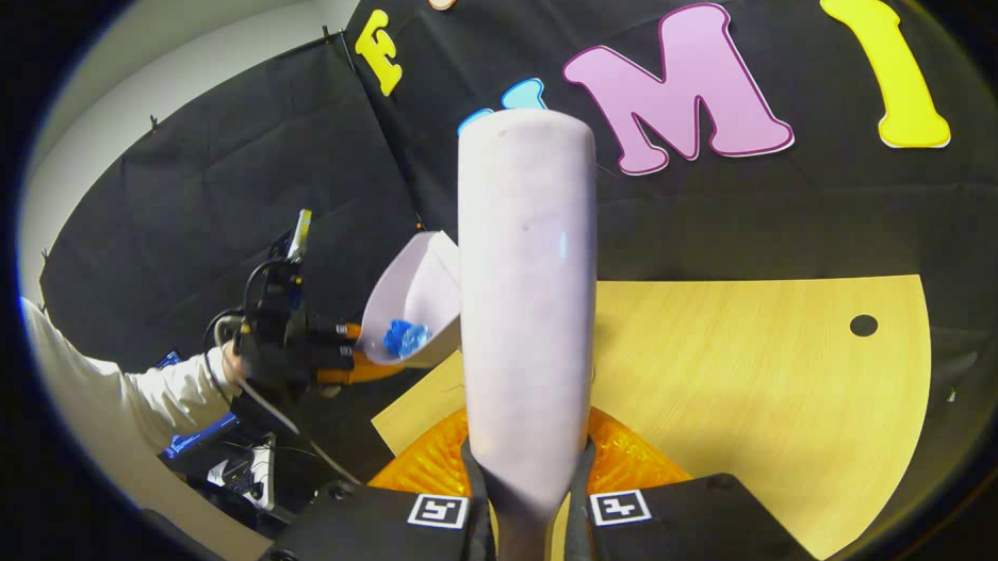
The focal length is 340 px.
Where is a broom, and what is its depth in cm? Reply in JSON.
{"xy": [526, 300], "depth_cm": 8.4}
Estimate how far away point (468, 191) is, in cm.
8.7
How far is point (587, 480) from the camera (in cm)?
7.8
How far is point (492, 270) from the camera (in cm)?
8.5
